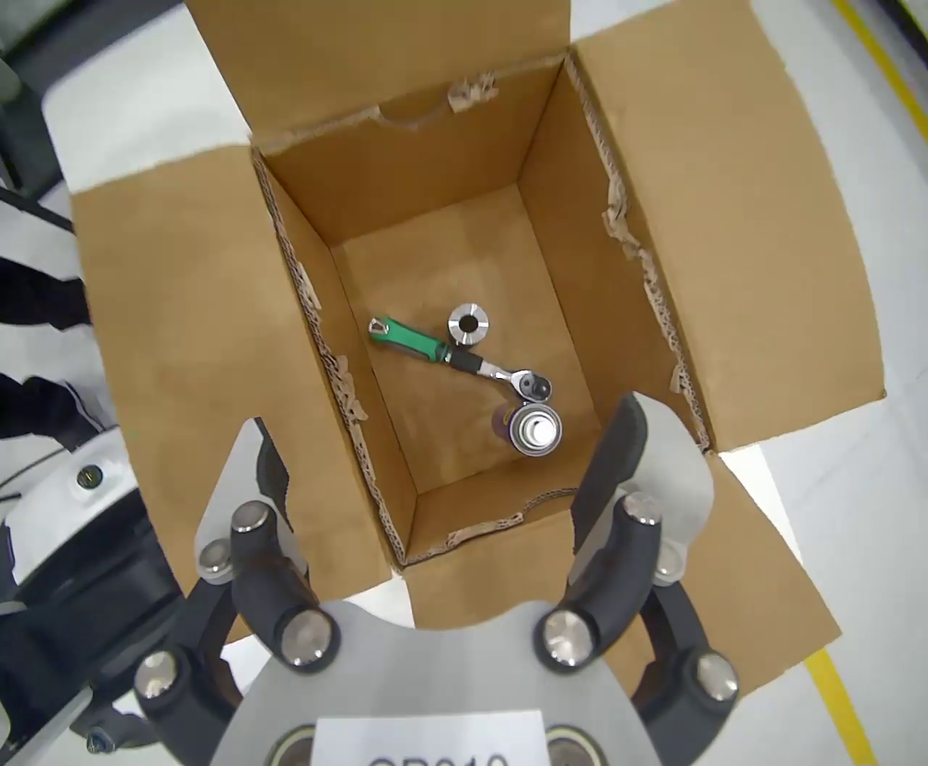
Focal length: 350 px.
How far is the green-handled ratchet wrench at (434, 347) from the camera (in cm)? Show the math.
Actual size ≈ 20.4 cm
Edges: (369, 322), (550, 394)
Size in pixels = sqrt((550 - 369)^2 + (394 - 322)^2) = 195 px
Distance from the camera = focal length * actual size / size in pixels = 350 * 20.4 / 195 = 36.6 cm
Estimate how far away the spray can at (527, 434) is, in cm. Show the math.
Actual size ≈ 4.3 cm
Edges: (527, 402), (527, 455)
Size in pixels = 455 - 402 = 53 px
Distance from the camera = focal length * actual size / size in pixels = 350 * 4.3 / 53 = 28.4 cm
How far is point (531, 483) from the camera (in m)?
0.297
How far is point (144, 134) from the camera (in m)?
0.377
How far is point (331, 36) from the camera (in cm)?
20.6
